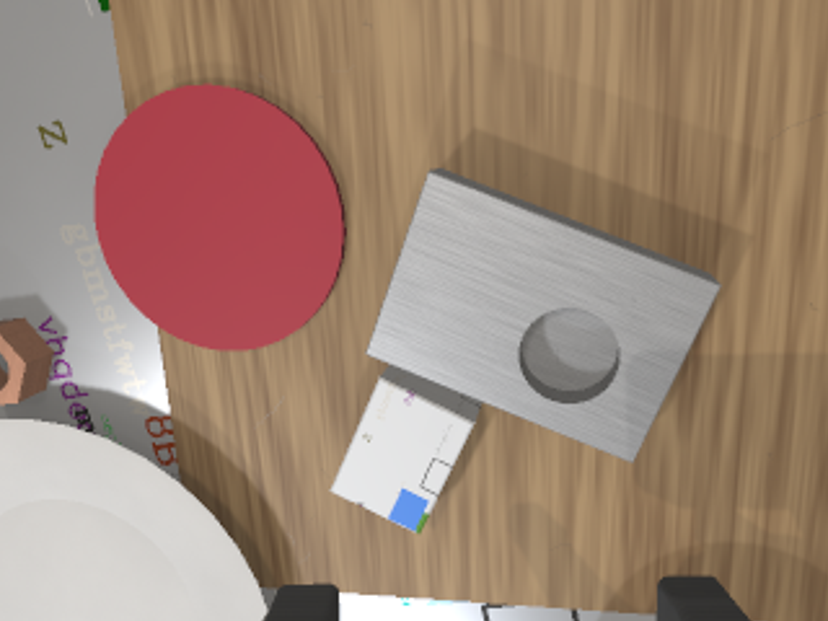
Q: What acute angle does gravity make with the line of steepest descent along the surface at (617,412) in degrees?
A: 90 degrees
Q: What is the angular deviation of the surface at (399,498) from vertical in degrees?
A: 90 degrees
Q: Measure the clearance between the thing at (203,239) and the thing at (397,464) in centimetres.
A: 3.5 cm
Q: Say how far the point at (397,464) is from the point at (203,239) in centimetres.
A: 11.3 cm
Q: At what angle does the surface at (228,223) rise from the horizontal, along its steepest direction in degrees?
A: 0 degrees
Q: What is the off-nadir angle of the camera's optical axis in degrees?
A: 18 degrees
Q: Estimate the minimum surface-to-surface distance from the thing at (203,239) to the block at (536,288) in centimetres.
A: 2.3 cm
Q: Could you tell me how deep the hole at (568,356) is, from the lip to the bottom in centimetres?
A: 1.4 cm
